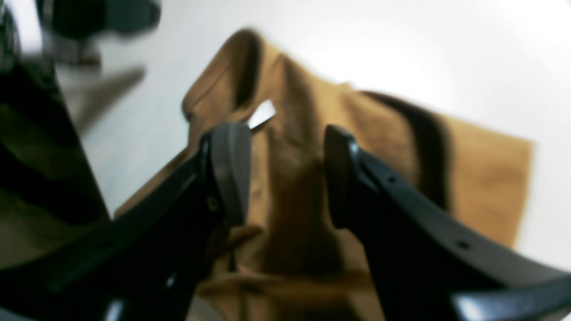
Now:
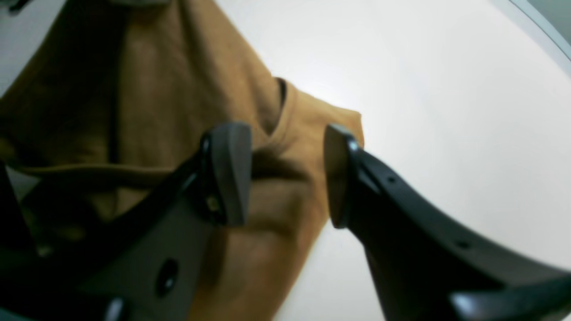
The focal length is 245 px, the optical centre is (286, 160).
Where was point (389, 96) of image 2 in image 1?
[517, 103]
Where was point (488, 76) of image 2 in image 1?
out of view
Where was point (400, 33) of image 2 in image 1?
[526, 23]
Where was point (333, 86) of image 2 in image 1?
[445, 89]
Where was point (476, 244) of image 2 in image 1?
on the gripper
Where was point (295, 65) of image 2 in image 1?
[398, 63]
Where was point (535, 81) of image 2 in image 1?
out of view
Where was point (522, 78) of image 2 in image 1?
out of view
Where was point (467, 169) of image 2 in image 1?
out of view
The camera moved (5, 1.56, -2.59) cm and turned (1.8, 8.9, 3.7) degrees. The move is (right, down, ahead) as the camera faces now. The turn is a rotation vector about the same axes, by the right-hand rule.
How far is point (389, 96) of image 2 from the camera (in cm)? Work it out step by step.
In image 1: (517, 103)
Lens distortion: small
With the camera's turn undone = (517, 103) rotated by (-1.8, -8.9, -3.7) degrees = (449, 105)
Parallax in x = 449 - 389 = 60 px
Pixels from centre = 449 - 286 = 163 px
Depth = (focal length · move right - pixels from centre · move ahead) / parallax = (245 · 5 - 163 · (-2.59)) / 60 = (1225 - (-422.17)) / 60 = 1647.17 / 60 = 27.5 cm
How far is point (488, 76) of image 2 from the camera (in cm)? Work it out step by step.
In image 1: out of view, so can't triangulate
Depth by eye ≈ 30.6 cm
